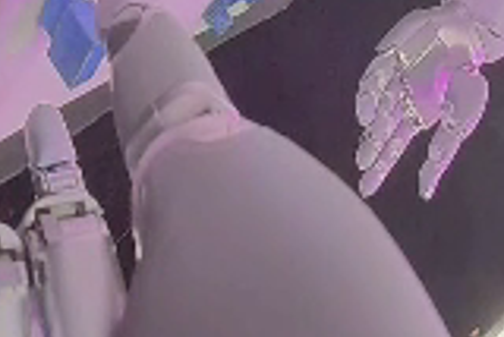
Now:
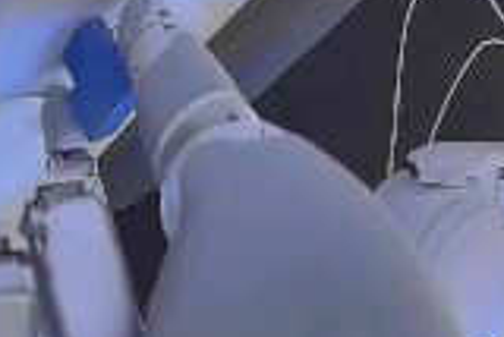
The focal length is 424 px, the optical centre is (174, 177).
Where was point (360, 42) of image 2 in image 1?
out of view
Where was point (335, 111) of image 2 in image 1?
out of view
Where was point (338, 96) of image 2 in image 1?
out of view
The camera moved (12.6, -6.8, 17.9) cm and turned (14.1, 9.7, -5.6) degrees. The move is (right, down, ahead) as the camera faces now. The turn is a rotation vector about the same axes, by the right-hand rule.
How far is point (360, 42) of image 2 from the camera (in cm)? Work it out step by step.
Match in image 1: out of view, so can't triangulate
Estimated depth ≈ 59.6 cm
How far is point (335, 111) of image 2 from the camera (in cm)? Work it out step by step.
Match in image 1: out of view, so can't triangulate
Estimated depth ≈ 62.8 cm
